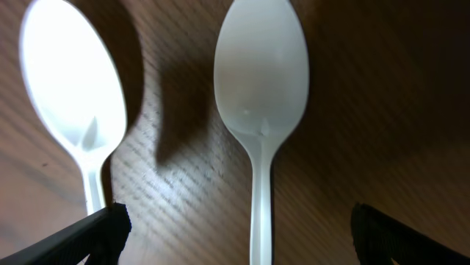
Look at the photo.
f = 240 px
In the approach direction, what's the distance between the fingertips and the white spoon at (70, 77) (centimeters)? 2.4
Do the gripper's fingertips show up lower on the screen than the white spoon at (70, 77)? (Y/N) Y
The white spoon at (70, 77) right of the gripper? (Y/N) N
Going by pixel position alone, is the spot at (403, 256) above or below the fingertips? below
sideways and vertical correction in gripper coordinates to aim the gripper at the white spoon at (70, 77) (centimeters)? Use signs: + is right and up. [-6.6, 5.0]
